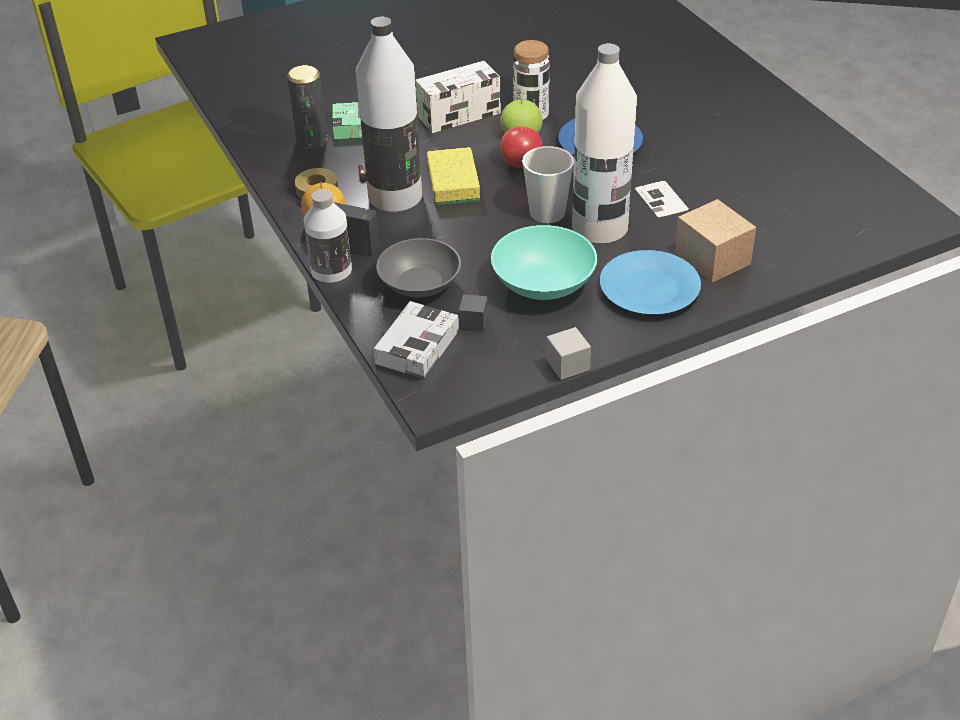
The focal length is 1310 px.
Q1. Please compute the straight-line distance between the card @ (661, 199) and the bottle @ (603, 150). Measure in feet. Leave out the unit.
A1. 0.8

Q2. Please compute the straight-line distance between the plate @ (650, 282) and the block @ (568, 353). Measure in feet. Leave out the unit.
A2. 0.8

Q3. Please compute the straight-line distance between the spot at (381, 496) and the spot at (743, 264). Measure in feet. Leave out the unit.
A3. 4.0

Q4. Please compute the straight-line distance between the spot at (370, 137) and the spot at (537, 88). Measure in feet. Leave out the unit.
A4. 1.2

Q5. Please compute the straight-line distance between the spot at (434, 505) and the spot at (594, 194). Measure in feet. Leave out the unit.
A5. 3.7

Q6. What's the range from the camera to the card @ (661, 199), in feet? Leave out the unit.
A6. 6.9

